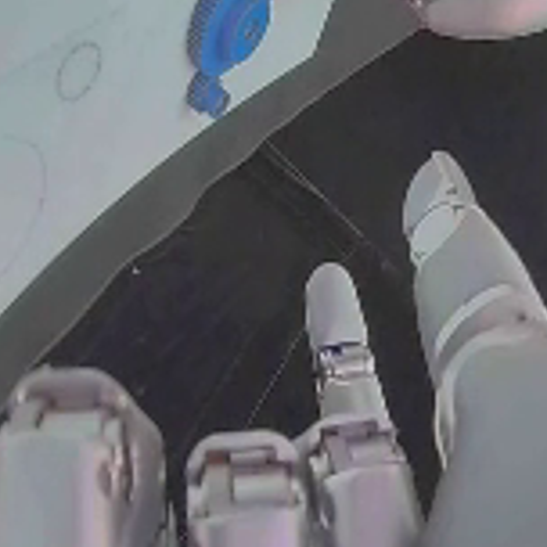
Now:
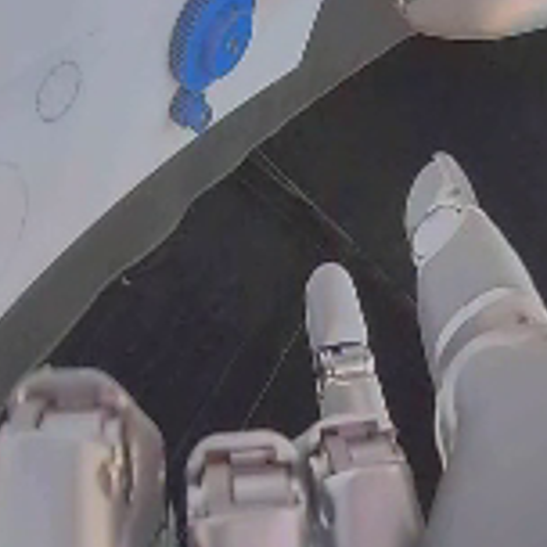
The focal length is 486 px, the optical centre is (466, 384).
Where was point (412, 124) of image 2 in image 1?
[422, 121]
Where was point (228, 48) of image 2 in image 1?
[246, 34]
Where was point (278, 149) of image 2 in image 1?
[290, 141]
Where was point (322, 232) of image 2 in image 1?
[333, 225]
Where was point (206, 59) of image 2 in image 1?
[224, 45]
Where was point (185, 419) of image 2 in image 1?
[189, 416]
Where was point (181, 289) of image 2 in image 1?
[190, 281]
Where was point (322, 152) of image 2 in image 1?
[331, 147]
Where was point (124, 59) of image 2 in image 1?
[144, 41]
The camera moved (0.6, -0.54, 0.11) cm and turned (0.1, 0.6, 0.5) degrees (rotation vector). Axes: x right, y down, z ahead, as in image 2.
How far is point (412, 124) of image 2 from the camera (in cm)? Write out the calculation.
Same point in image 1: (422, 121)
Lens distortion: too large to triangulate
Estimated depth ≈ 96.9 cm
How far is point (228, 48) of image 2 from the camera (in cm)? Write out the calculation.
Same point in image 1: (246, 34)
Lens distortion: too large to triangulate
Estimated depth ≈ 22.6 cm
